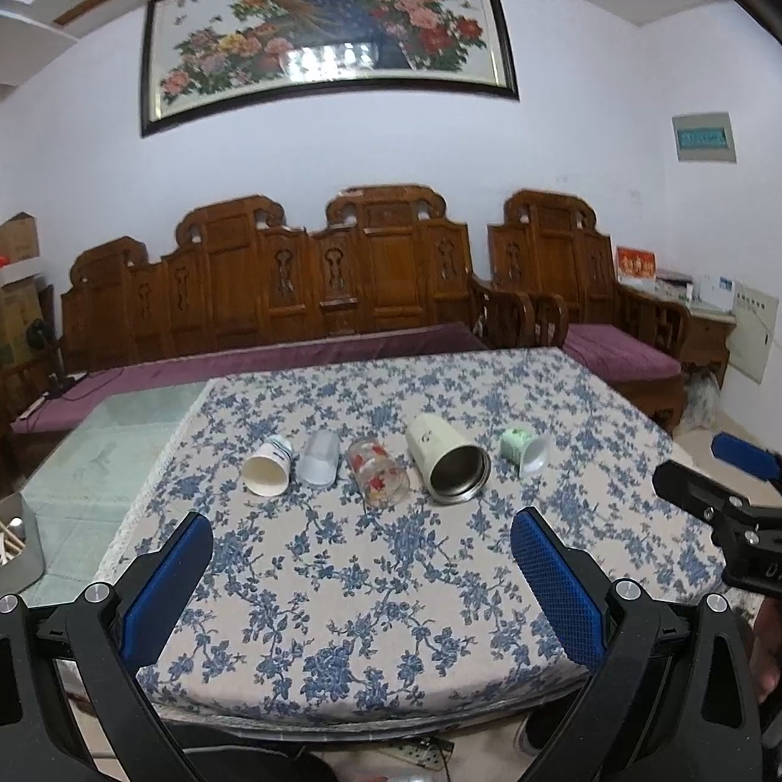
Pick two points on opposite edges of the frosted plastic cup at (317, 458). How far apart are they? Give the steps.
Real span: about 5.6 cm
Edge pixels: (300, 455), (338, 463)
Span in pixels = sqrt((338 - 300)^2 + (463 - 455)^2) = 39 px
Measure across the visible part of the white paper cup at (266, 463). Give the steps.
Real span: about 6.6 cm
Edge pixels: (255, 452), (288, 485)
Span in pixels = sqrt((288 - 255)^2 + (485 - 452)^2) = 47 px
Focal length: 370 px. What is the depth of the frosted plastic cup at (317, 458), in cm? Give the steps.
Distance = focal length * real span / span in pixels = 370 * 5.6 / 39 = 53.1 cm
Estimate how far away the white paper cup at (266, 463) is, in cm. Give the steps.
Distance = focal length * real span / span in pixels = 370 * 6.6 / 47 = 52.0 cm
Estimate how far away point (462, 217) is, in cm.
146.9
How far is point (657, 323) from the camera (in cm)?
121.4
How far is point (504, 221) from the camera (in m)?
1.467
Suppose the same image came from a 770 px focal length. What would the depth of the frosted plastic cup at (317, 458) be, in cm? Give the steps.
Distance = focal length * real span / span in pixels = 770 * 5.6 / 39 = 110.6 cm
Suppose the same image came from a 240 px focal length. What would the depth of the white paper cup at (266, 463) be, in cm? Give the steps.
Distance = focal length * real span / span in pixels = 240 * 6.6 / 47 = 33.7 cm
